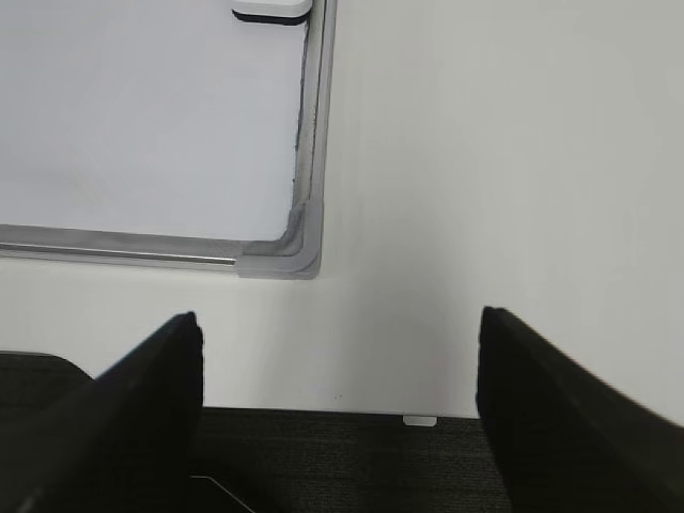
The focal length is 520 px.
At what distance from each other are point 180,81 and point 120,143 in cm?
5.7

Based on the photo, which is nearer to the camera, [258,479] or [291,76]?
[291,76]

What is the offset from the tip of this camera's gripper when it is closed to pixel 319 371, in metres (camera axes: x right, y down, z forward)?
(-0.013, 0.050, 0.174)

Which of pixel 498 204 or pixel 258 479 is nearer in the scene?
pixel 498 204

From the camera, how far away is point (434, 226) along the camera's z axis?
0.328m

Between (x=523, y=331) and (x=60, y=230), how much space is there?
286mm

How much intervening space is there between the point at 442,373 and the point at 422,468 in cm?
72.9

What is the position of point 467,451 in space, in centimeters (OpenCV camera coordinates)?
(22.2, 38.7, 95.3)

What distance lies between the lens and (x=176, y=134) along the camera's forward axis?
1.101 ft

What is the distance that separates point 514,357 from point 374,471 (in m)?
0.922

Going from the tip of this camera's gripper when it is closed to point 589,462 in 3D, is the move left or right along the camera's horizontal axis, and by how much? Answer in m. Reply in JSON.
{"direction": "right", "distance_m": 0.036}

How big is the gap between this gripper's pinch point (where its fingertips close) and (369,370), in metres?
0.182

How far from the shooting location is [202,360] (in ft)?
0.389

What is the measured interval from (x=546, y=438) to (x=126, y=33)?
37.0 centimetres

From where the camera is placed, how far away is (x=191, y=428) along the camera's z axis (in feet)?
0.361

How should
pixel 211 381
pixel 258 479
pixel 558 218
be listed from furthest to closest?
1. pixel 258 479
2. pixel 558 218
3. pixel 211 381

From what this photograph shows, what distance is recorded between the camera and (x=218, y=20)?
0.367 metres

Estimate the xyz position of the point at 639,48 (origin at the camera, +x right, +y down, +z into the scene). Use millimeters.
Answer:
(213, -136, 381)

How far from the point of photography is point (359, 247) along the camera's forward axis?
0.321 meters

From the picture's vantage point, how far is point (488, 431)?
11.5 cm

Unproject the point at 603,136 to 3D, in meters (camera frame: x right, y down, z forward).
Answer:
(0.174, -0.068, 0.355)

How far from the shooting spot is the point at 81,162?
32.6 centimetres

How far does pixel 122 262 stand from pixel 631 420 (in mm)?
287

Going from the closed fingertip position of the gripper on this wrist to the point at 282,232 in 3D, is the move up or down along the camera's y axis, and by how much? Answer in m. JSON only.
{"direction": "up", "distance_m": 0.028}

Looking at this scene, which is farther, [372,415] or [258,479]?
[258,479]

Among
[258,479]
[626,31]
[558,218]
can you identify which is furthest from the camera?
[258,479]

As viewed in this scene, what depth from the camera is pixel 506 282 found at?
1.039 ft
